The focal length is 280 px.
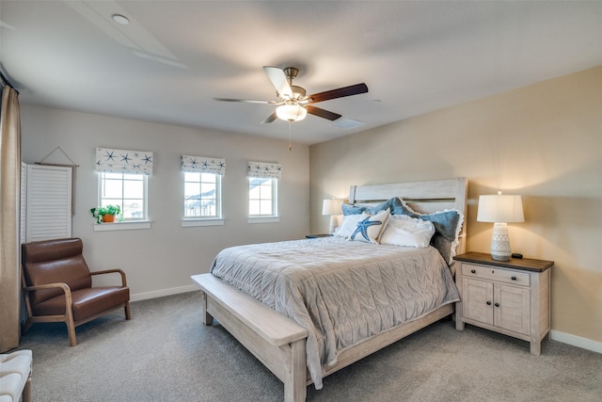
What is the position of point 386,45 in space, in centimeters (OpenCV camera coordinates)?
(66, -121, 219)

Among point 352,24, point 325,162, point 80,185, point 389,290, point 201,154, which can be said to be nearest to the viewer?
point 352,24

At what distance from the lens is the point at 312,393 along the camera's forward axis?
80.4 inches

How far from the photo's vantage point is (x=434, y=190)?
3.66m

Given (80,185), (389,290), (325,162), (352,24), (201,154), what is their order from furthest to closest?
(325,162) → (201,154) → (80,185) → (389,290) → (352,24)

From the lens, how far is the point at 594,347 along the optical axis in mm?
2570

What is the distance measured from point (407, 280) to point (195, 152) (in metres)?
3.64

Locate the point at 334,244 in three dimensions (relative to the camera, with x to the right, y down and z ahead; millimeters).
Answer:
(416, 539, 3496)

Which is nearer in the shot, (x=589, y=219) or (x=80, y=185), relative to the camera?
(x=589, y=219)

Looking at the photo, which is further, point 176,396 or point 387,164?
point 387,164

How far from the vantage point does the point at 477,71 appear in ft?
8.61

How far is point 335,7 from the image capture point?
1752 mm

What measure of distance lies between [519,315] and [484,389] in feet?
3.03

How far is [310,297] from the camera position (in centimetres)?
205

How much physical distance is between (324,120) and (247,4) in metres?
2.53

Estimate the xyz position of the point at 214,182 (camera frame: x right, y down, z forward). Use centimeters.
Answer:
(-147, -32, 480)

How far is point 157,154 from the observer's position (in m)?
4.23

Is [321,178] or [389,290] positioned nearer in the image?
[389,290]

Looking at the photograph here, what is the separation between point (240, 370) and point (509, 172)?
3.40 meters

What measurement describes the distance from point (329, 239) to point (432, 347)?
1.78 meters

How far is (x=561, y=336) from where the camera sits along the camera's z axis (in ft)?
9.04

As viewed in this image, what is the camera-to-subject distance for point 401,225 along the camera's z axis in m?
3.43

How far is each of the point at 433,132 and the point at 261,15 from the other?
9.36 feet
